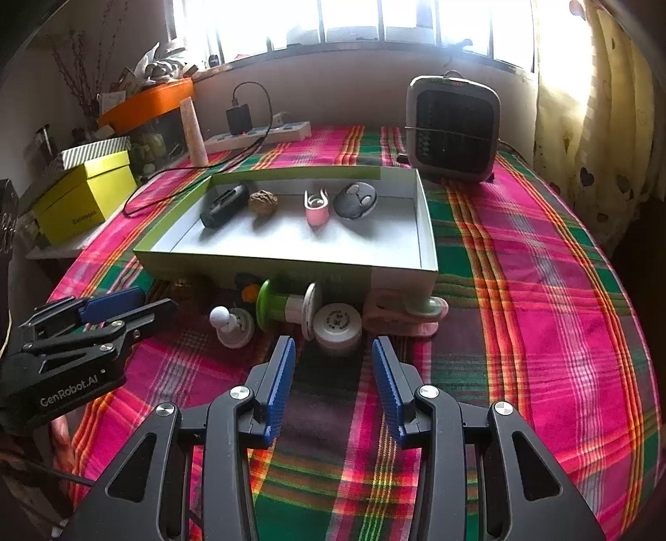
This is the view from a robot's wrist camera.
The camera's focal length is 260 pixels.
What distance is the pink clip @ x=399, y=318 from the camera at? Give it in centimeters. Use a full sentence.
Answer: Looking through the camera, the pink clip @ x=399, y=318 is about 13.6 cm away.
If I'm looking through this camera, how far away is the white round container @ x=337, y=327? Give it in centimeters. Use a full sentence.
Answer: The white round container @ x=337, y=327 is at a depth of 13.5 cm.
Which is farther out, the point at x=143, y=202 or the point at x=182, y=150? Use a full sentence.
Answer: From the camera's viewpoint, the farther of the point at x=143, y=202 and the point at x=182, y=150 is the point at x=182, y=150.
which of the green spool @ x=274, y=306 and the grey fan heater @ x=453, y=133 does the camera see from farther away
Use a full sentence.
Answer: Looking at the green spool @ x=274, y=306 and the grey fan heater @ x=453, y=133, the one further back is the grey fan heater.
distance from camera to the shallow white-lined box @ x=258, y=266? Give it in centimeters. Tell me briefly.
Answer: The shallow white-lined box @ x=258, y=266 sits 15.7 cm from the camera.
